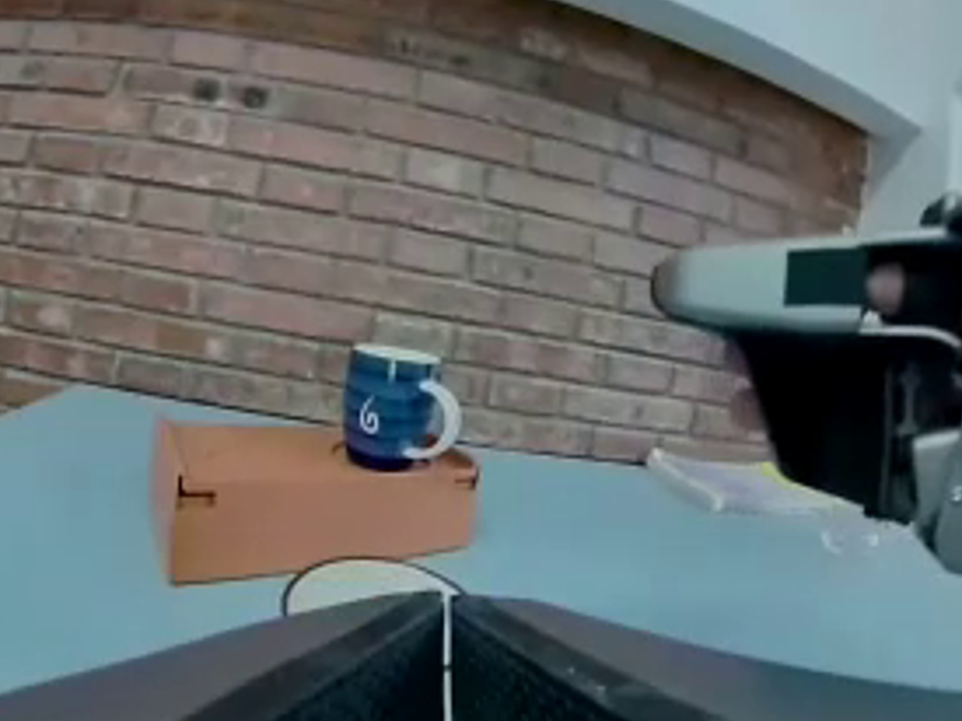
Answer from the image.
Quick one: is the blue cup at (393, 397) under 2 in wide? no
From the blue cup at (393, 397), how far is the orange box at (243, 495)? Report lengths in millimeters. approx. 128 mm
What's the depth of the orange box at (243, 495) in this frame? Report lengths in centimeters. approx. 32.2 cm
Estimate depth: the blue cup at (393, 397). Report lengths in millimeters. approx. 389 mm
